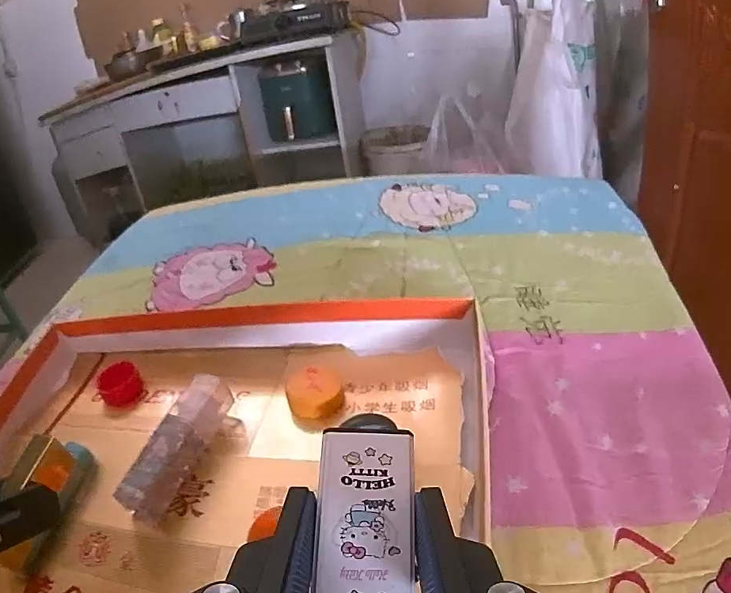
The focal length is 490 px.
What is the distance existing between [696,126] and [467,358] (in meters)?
0.66

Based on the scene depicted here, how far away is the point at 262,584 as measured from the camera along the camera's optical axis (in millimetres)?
75

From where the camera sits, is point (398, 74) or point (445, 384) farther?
point (398, 74)

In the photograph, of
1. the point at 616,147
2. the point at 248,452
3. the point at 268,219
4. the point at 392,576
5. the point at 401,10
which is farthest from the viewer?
the point at 401,10

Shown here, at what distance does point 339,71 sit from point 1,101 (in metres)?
2.02

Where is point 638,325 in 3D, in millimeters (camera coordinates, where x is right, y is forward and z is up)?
(172, 275, -13)

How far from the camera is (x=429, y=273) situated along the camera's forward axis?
1.137ft

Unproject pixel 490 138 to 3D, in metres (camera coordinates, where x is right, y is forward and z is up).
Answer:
(0.335, 1.256, 0.438)

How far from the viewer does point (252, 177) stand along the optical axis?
5.769 ft

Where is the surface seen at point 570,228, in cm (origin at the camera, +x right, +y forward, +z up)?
(16.9, 38.1, 6.1)

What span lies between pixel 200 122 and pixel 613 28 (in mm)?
1546

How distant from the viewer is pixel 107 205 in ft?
6.16

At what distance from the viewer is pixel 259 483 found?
0.689ft

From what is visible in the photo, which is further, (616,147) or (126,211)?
(126,211)

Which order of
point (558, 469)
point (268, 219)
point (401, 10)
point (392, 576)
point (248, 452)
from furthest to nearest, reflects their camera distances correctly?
point (401, 10)
point (268, 219)
point (248, 452)
point (558, 469)
point (392, 576)

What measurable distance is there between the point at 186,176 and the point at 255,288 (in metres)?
1.75

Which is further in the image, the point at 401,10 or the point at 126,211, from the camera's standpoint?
the point at 126,211

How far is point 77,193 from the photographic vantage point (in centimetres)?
179.4

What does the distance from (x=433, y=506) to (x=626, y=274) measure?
286 mm

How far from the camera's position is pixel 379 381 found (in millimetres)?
256

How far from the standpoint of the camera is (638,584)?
14.7 centimetres

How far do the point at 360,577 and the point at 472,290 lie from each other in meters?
0.25

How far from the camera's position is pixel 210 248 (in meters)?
0.44
